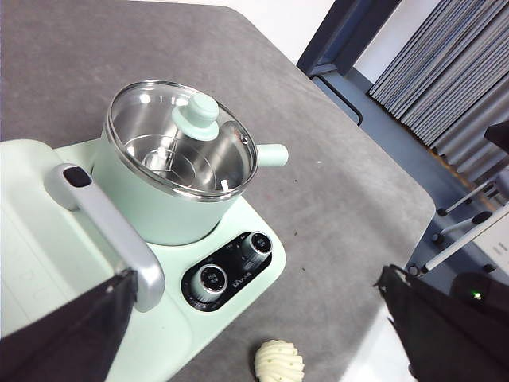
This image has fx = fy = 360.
Aligning the TCP with the mint-green cylindrical steamer pot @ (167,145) requires a shift to the left.
The gripper's remaining advance to be level with the mint-green cylindrical steamer pot is 30.4 cm.
